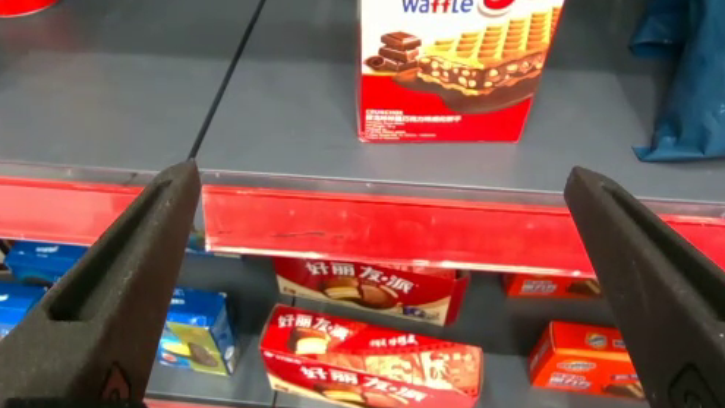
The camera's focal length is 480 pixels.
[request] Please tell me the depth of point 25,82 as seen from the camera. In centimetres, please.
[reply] I'd say 34 centimetres.
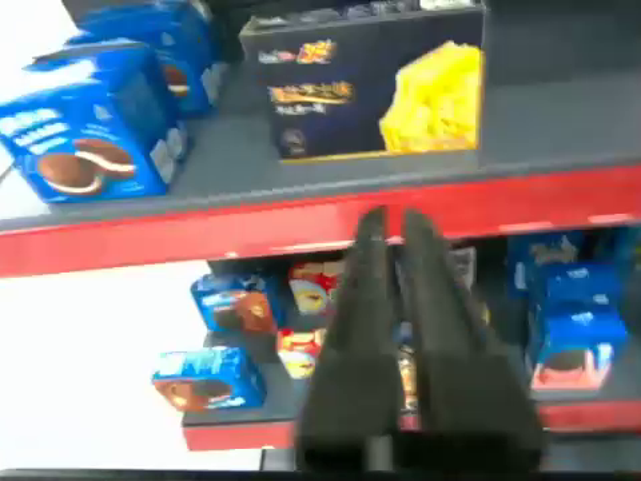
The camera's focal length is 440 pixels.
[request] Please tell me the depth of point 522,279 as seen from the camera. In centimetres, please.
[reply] I'd say 65 centimetres.
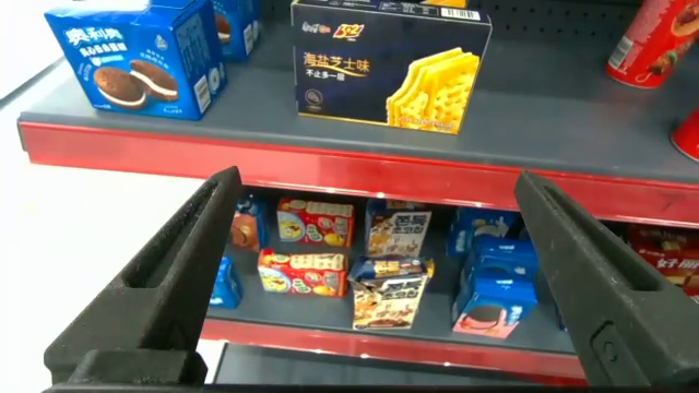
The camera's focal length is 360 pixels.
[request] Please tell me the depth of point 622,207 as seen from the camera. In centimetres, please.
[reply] I'd say 27 centimetres.
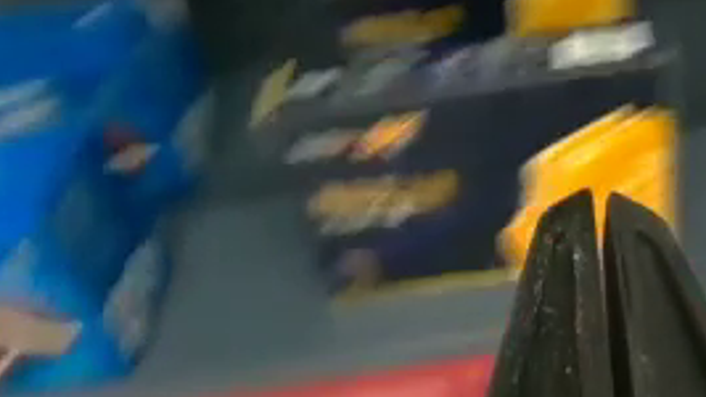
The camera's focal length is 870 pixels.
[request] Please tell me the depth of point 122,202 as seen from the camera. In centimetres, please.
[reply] I'd say 40 centimetres.
